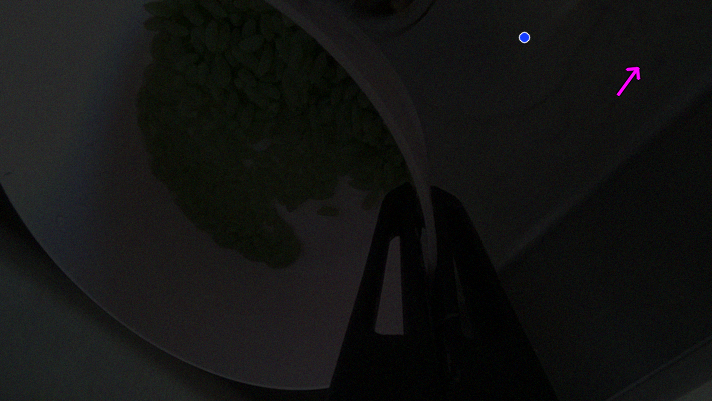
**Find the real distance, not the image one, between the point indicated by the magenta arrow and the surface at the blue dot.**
~9 cm

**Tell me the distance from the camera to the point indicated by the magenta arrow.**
Close to 35 cm.

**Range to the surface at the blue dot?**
The surface at the blue dot sits about 37 cm away.

